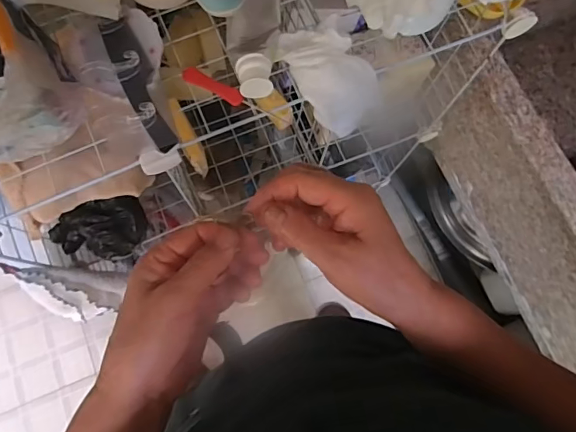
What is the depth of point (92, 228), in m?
0.63
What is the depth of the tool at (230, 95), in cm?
46.0
